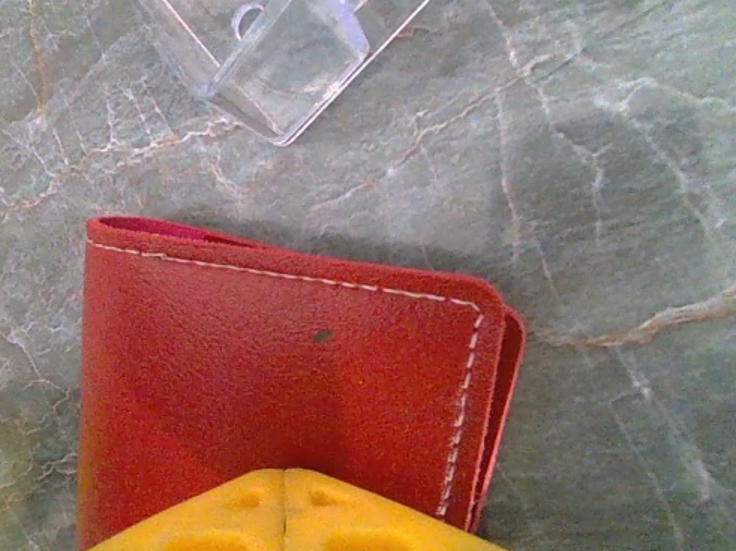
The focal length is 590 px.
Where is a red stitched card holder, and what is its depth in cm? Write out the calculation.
Location: (237, 355)
Edge pixels: (82, 381), (509, 395)
Size in pixels = √((509 - 82)² + (395 - 381)²) = 427 px
True size ≈ 7.4 cm
Distance from the camera = focal length × true size / size in pixels = 590 × 7.4 / 427 = 10.2 cm
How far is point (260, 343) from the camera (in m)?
0.092
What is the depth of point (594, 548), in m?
0.090
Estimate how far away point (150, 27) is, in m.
0.113
